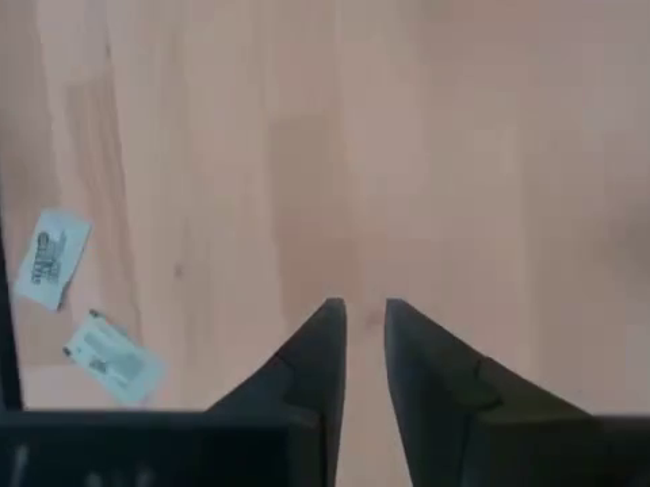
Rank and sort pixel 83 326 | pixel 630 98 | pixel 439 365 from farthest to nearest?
1. pixel 83 326
2. pixel 630 98
3. pixel 439 365

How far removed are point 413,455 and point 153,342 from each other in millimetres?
245

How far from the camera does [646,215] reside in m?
0.240

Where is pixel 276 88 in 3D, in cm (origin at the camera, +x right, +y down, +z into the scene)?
(-3.0, -9.5, 26.8)

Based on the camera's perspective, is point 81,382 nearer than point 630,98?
No

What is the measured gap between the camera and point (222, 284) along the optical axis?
11.01 inches

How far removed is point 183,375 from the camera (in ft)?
0.940

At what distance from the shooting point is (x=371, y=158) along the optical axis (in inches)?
10.31

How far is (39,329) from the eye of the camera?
0.990 ft

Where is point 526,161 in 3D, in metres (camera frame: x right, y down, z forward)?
(0.114, -0.046, 0.248)

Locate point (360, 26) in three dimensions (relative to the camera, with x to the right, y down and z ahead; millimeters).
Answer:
(21, -129, 259)

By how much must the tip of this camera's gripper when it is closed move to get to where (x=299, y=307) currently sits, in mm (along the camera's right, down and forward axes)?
(-25, 22, 163)

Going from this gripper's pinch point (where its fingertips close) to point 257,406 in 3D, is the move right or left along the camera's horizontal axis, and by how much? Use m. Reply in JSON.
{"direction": "left", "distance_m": 0.018}

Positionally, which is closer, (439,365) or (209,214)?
(439,365)

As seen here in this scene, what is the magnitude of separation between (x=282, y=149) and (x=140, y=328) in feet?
0.494

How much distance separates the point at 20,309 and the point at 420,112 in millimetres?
299

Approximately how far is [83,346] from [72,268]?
0.178ft

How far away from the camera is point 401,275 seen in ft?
0.860

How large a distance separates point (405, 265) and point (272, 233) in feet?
0.273

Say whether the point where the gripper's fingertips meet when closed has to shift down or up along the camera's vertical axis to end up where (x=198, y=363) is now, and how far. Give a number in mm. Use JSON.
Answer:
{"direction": "down", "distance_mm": 60}

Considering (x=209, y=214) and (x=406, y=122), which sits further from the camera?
(x=209, y=214)

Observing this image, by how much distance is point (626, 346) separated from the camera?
245mm

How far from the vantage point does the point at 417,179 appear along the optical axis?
258mm

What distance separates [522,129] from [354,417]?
19.7cm

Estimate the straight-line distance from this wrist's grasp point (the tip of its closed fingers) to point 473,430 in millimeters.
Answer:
53

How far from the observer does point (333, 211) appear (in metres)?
0.267

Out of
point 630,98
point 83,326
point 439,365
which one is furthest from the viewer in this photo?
point 83,326
